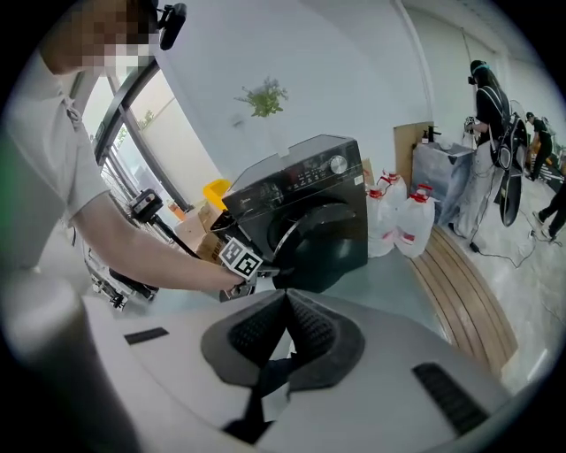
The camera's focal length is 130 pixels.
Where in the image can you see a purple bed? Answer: This image doesn't seem to have a purple bed in it.
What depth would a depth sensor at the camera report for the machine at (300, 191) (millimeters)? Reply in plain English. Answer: Around 498 mm.
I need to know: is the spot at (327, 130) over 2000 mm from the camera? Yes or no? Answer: No.
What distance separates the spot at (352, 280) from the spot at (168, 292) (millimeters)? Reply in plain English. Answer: My estimate is 2588 mm.
